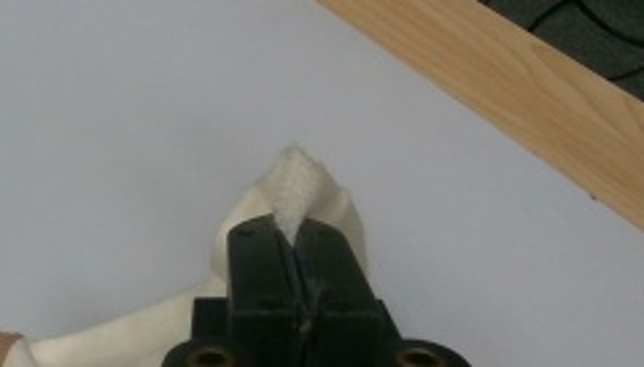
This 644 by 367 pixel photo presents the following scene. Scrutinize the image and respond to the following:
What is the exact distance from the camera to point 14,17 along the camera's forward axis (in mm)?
298

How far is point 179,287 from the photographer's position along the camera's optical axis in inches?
8.59

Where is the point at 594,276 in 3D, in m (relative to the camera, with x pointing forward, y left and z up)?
(0.249, -0.106, -0.038)

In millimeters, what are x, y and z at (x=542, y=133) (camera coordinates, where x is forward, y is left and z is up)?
(324, -110, 24)

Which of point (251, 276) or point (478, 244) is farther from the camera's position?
point (478, 244)

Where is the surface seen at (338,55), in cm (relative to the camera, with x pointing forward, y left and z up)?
(31.1, -0.6, 6.5)

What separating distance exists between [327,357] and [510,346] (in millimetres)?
167

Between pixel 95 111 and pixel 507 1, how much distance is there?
1335 millimetres

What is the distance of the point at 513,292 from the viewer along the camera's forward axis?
0.239 metres

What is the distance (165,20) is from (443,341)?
0.213 meters

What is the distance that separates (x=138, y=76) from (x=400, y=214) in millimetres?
142

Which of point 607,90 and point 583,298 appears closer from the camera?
point 583,298

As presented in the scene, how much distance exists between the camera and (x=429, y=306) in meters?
0.230

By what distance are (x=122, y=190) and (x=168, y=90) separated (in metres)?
0.063

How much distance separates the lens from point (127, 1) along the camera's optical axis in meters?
0.316

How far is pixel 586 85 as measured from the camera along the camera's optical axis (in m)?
0.351

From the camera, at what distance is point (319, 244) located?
3.89 inches

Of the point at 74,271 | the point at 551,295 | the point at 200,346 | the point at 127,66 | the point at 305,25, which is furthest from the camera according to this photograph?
the point at 305,25

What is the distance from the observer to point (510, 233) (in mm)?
256

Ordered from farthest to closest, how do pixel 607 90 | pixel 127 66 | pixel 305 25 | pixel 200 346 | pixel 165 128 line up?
pixel 607 90
pixel 305 25
pixel 127 66
pixel 165 128
pixel 200 346

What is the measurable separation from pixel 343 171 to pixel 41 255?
0.435ft

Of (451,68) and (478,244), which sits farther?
(451,68)

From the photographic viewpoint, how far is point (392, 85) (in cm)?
30.3
